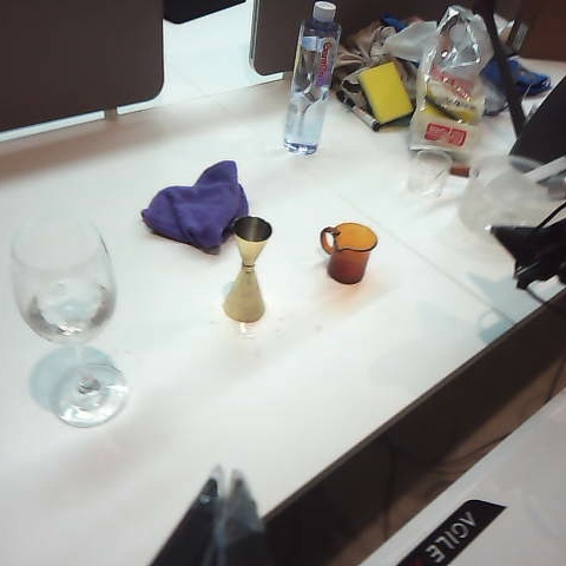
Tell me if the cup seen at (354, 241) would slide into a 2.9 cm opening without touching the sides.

No.

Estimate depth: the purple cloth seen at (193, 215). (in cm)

72.8

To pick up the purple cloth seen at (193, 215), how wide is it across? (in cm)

12.8

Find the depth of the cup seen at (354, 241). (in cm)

69.0

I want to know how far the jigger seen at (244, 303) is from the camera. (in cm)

62.5

